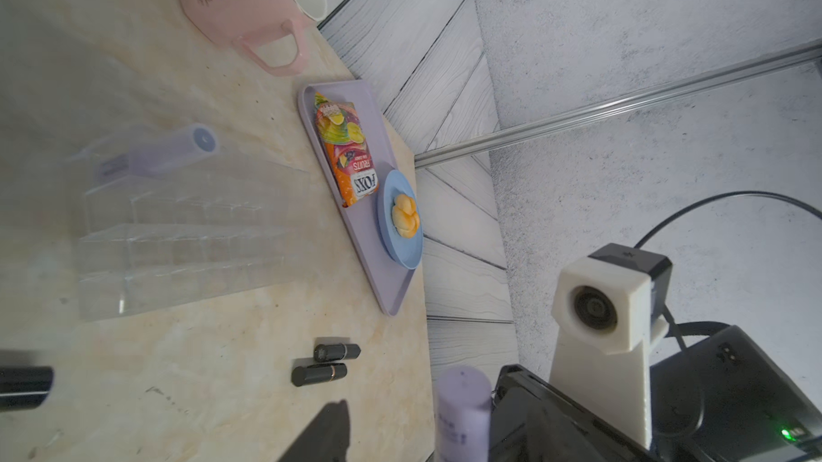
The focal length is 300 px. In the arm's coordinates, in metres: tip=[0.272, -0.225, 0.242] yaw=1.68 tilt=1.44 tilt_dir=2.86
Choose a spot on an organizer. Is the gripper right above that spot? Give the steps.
Organizer: pixel (195, 240)
Where the gripper would land: (6, 447)
Gap right in the image ≈ 0.023 m
Gap up in the image ≈ 0.138 m
Image right, in the arm's axes = (cos(yaw), sin(yaw)) = (cos(1.68), sin(1.68)) = (-0.109, 0.994)
Image up, in the arm's axes = (-sin(yaw), cos(yaw)) = (-0.994, -0.109)
Move = gap right × image right + gap up × image up = 0.023 × (-0.109, 0.994) + 0.138 × (-0.994, -0.109) = (-0.140, 0.008) m
Target = tip + move = (0.272, -0.225) + (-0.140, 0.008) = (0.132, -0.217) m
Distance to move = √((-0.140)² + 0.008²) = 0.140 m
Lined up (within 0.02 m)? 0.140 ≥ 0.02, so no
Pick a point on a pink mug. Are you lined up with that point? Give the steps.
Pink mug: pixel (247, 2)
Where the gripper would land: (6, 447)
Gap right in the image ≈ -0.074 m (as if seen from straight overhead; perspective puts the point's pixel right of the landing spot)
Gap up in the image ≈ 0.278 m
Image right, in the arm's axes = (cos(yaw), sin(yaw)) = (cos(1.68), sin(1.68)) = (-0.109, 0.994)
Image up, in the arm's axes = (-sin(yaw), cos(yaw)) = (-0.994, -0.109)
Move = gap right × image right + gap up × image up = -0.074 × (-0.109, 0.994) + 0.278 × (-0.994, -0.109) = (-0.268, -0.104) m
Target = tip + move = (0.272, -0.225) + (-0.268, -0.104) = (0.004, -0.329) m
Distance to move = √((-0.268)² + (-0.104)²) = 0.287 m
Lined up (within 0.02 m)? 0.287 ≥ 0.02, so no
